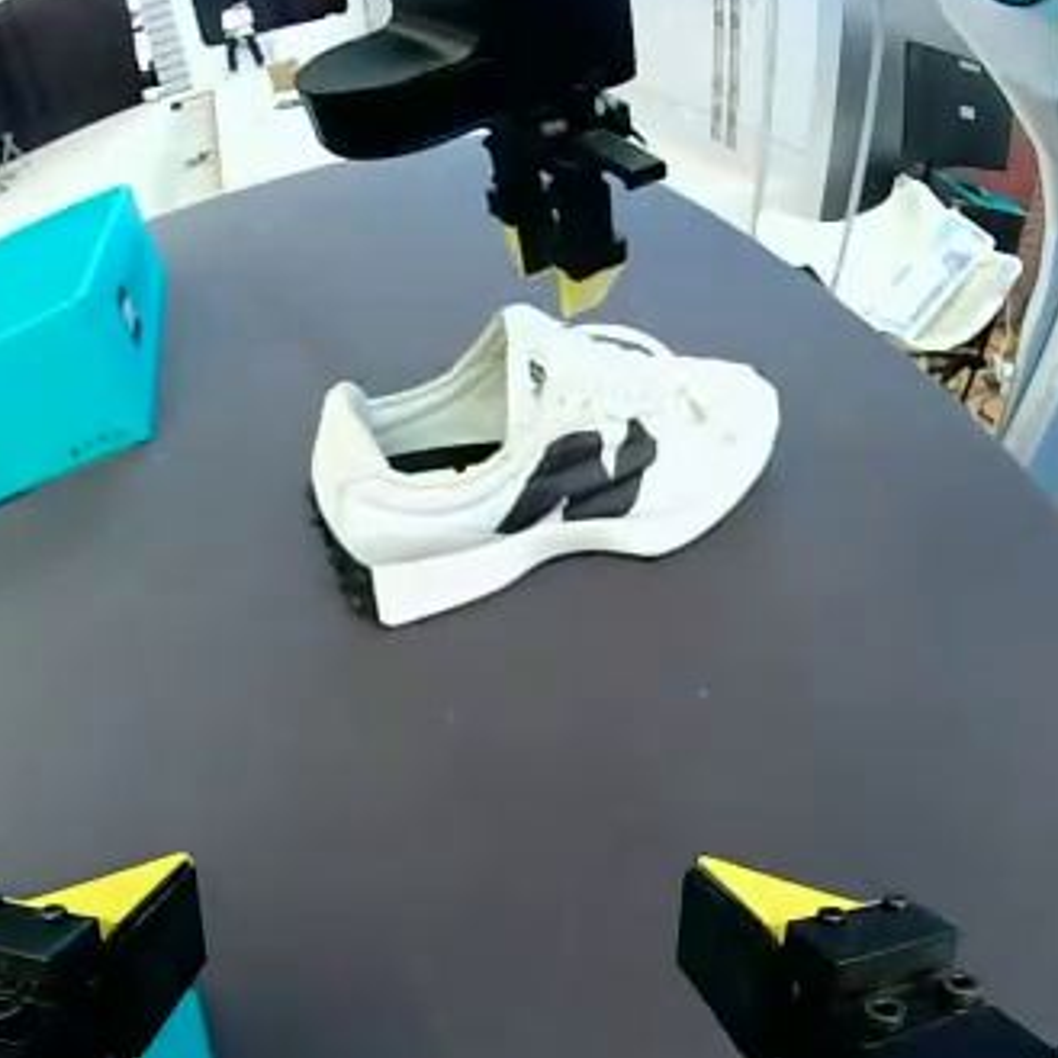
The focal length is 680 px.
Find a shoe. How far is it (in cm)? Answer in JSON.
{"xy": [535, 451], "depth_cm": 31.0}
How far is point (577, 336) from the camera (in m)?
0.33
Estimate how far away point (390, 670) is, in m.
0.35
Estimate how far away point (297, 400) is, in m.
0.50
